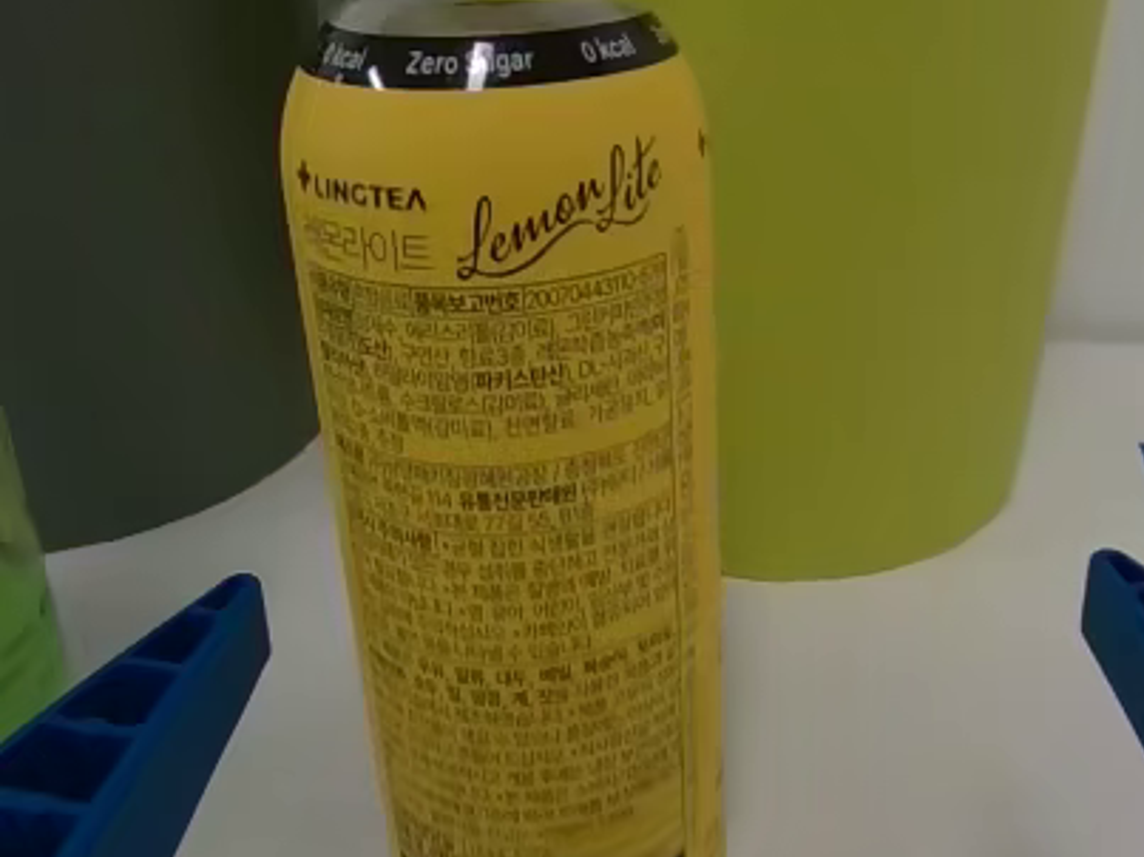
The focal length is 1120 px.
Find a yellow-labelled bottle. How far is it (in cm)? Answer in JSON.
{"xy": [512, 384], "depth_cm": 14.9}
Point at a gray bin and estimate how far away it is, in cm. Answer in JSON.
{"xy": [146, 131], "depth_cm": 30.1}
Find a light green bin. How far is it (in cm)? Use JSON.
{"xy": [855, 103], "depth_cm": 25.5}
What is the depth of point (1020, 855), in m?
0.223
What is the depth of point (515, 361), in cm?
14.8
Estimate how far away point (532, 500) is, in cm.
15.5
